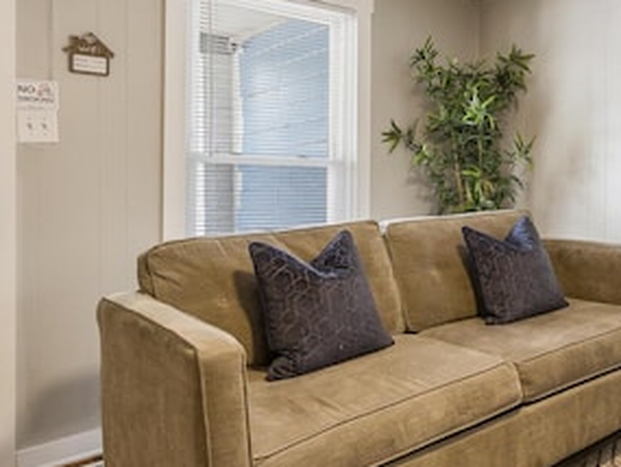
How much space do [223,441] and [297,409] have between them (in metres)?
0.30

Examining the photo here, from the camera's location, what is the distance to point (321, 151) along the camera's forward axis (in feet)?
11.5

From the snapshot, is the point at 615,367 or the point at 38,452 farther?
the point at 38,452

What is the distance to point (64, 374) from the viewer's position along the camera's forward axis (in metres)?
2.88

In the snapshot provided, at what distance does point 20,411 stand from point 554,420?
1992mm

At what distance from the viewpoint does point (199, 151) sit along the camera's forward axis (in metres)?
3.16

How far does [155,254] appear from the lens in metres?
2.19

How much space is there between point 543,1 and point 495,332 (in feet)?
6.76

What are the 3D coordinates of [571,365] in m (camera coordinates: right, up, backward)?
(0.93, -0.48, -2.21)

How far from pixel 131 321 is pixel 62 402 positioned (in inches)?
46.3

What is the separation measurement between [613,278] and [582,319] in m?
0.44

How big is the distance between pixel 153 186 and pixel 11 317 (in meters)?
0.70

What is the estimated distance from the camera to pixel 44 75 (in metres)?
2.75

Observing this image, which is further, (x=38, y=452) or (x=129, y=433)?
(x=38, y=452)

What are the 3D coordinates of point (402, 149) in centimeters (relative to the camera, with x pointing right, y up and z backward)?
(53, 48, -367)

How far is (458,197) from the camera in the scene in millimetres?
3678

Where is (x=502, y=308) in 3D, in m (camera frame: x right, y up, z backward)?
(0.78, -0.31, -2.57)

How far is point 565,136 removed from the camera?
3.35 m

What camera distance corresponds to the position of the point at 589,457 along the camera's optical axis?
8.03ft

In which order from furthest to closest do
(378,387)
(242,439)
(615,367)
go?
(615,367)
(378,387)
(242,439)

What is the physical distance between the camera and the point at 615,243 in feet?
9.68

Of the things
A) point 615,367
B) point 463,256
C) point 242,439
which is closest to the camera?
point 242,439

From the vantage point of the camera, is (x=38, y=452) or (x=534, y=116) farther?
(x=534, y=116)
